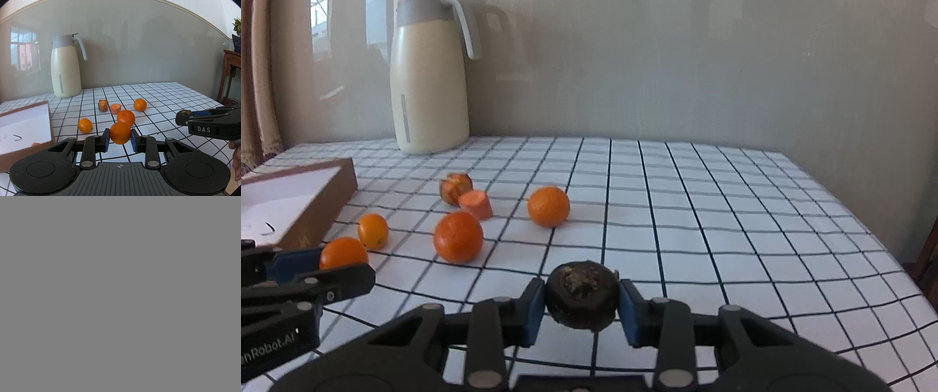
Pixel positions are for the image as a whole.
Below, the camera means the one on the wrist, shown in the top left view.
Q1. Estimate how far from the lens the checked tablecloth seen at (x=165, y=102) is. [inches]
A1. approx. 15.3 inches

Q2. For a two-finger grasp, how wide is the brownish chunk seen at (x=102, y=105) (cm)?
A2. approx. 3.0 centimeters

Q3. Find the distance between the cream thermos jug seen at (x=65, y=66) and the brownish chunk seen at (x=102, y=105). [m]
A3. approx. 0.238 meters

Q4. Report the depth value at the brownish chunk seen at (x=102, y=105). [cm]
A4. approx. 32.3 centimeters

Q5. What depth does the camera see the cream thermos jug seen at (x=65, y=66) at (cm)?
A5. approx. 39.4 centimeters

